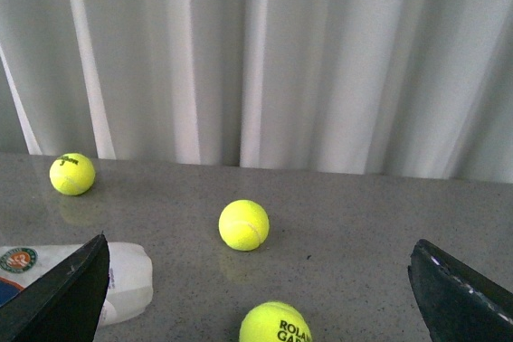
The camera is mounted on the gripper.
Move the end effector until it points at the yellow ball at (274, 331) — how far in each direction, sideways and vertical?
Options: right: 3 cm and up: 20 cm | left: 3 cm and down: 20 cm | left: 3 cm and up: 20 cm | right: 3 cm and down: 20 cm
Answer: right: 3 cm and down: 20 cm
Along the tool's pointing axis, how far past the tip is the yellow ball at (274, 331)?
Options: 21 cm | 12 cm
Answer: 12 cm
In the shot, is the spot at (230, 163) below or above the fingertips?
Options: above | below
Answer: above
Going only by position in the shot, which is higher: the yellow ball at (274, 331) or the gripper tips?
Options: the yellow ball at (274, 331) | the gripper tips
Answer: the gripper tips
